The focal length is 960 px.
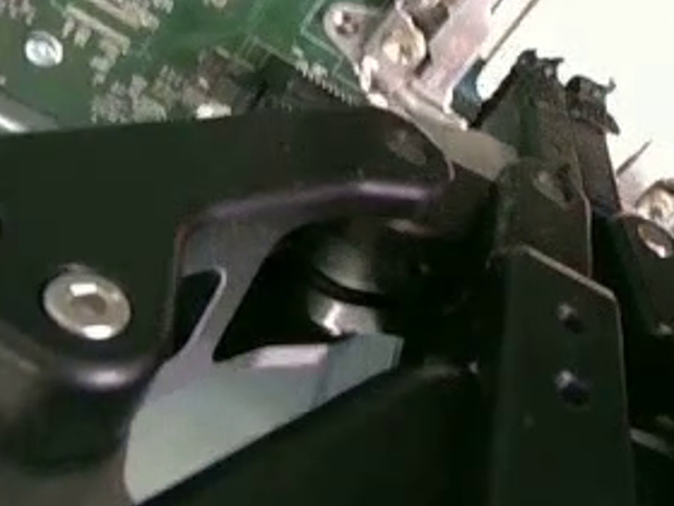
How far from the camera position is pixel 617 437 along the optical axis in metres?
0.08

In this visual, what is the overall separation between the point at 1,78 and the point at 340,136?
5.80 inches

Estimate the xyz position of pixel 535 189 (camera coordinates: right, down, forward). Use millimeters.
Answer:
(25, -8, 117)

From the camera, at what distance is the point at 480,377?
3.34 inches

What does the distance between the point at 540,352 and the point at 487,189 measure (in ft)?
0.13

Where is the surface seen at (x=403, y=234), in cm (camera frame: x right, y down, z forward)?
(0.8, -0.2, 10.9)

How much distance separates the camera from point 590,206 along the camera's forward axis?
125 mm

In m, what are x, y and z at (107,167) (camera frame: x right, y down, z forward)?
(-0.020, -0.008, 0.087)

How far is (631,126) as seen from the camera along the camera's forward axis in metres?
0.20

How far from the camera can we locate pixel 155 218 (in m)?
0.08

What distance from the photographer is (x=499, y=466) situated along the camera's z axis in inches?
2.78

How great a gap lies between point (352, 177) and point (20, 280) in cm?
3.9

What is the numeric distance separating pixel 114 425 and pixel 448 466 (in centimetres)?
2.6

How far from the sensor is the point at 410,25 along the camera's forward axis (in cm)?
19.6

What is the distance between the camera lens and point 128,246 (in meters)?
0.08

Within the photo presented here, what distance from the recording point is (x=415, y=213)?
0.358 feet
